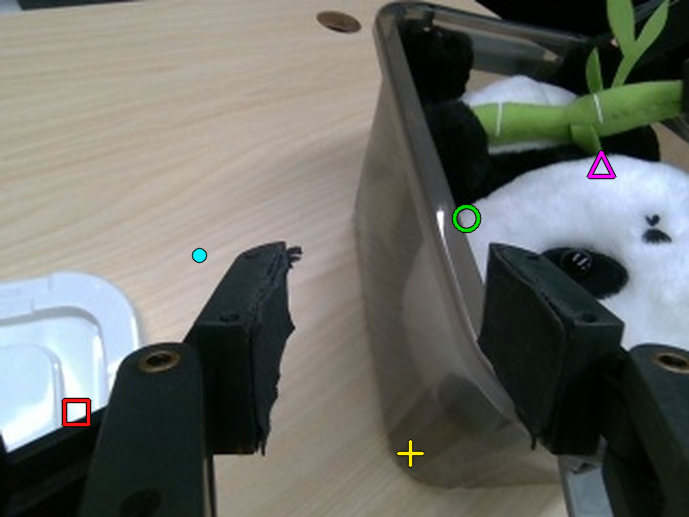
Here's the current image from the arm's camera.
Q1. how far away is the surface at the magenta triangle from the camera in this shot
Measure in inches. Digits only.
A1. 6.6

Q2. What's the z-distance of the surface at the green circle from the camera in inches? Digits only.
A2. 7.3

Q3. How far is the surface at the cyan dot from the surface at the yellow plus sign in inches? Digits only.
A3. 6.3

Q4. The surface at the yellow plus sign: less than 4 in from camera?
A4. No.

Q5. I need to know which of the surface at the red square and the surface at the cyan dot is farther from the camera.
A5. surface at the cyan dot

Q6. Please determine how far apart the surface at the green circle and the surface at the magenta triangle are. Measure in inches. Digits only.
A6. 2.0

